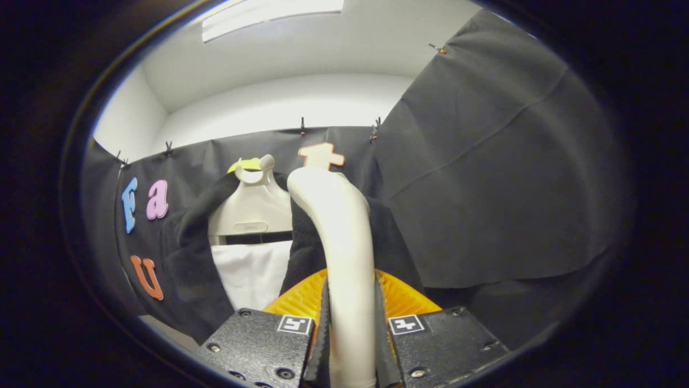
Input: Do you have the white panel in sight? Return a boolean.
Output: true
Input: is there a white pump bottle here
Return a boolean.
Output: false
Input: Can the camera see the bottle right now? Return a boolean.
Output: false
